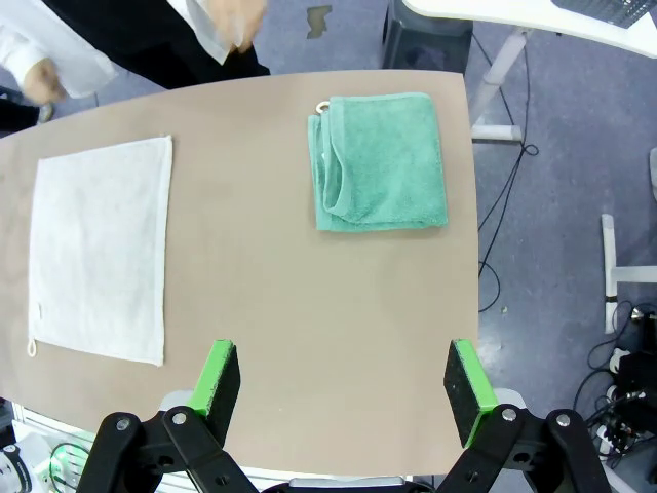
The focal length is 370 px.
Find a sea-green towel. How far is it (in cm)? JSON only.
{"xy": [375, 144], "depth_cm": 47.7}
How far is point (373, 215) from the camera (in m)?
0.469
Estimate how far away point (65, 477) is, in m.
0.653
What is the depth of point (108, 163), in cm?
54.9
